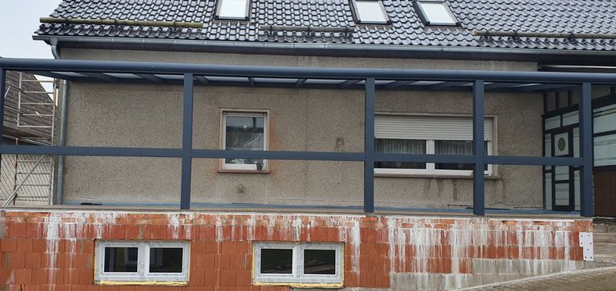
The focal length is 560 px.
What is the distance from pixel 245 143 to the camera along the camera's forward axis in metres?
10.7

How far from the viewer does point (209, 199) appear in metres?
10.3

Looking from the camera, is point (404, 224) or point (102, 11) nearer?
point (404, 224)

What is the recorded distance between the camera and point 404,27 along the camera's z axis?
36.1ft

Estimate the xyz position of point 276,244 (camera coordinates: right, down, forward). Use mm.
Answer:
(-437, 1383, 7758)

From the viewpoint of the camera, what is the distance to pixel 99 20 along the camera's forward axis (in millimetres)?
10074

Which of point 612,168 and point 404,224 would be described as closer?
point 404,224

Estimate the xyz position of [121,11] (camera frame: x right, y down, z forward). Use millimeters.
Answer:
(-3665, -2641, 10912)

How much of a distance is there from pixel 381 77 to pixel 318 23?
3.25 meters

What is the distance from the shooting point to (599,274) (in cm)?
806

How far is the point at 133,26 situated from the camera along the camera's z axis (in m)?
10.2

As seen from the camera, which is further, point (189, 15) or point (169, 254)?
point (189, 15)

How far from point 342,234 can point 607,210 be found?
5.32m

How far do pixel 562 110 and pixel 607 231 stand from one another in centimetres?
229

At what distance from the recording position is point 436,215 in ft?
26.1

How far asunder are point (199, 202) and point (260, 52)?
2.98 metres

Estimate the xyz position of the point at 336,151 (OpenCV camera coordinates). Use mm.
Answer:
(548, 111, 10521)

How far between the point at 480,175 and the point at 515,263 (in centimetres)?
132

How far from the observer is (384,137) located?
10.8m

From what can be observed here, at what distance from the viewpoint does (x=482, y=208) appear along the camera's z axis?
8.04 meters

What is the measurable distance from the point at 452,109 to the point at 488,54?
3.99 ft
